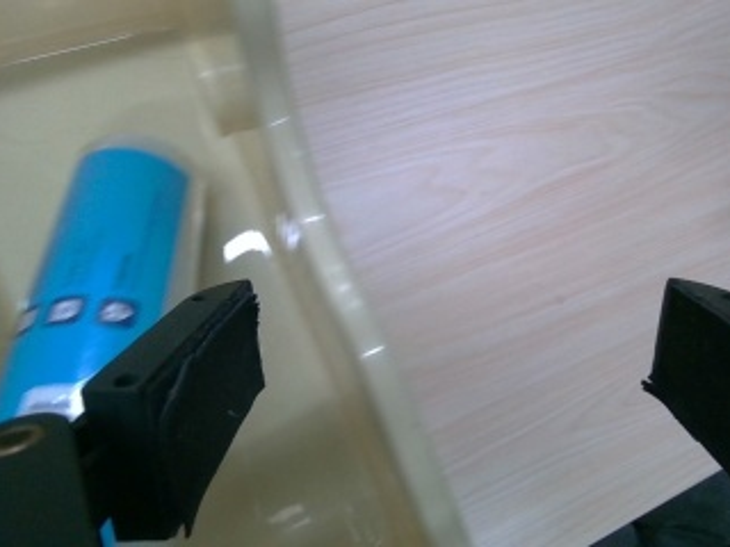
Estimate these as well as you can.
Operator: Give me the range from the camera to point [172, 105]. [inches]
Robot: 11.4 inches
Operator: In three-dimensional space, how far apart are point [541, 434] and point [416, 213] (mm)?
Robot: 159 millimeters
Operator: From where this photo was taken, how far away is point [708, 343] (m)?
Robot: 0.079 meters
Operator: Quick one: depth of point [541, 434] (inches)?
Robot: 11.8 inches
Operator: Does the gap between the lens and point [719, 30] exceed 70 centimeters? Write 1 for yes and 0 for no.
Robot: 0
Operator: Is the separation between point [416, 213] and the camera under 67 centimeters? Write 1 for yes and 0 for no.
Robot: 1
